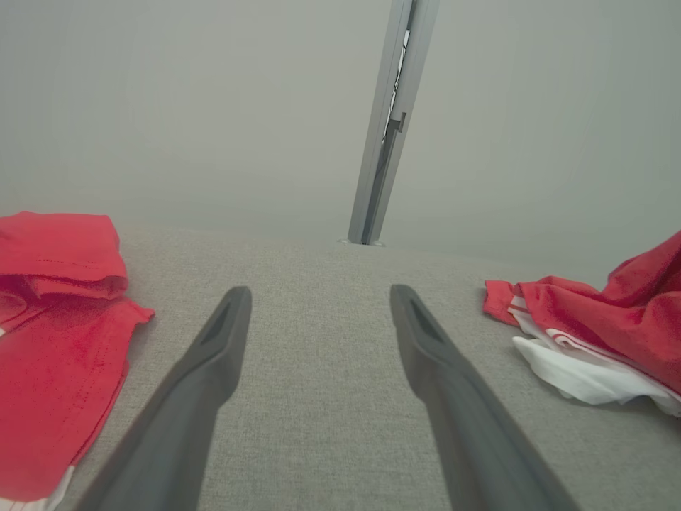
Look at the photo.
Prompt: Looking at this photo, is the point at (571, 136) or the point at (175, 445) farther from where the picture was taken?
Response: the point at (571, 136)

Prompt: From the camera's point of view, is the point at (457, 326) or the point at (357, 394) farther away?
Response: the point at (457, 326)

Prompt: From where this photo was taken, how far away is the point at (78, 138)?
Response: 60.0 centimeters

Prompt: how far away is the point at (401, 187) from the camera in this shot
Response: 70.0 centimeters

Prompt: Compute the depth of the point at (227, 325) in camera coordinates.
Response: 8.6 centimeters

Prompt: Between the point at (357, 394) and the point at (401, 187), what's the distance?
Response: 53.4 centimeters

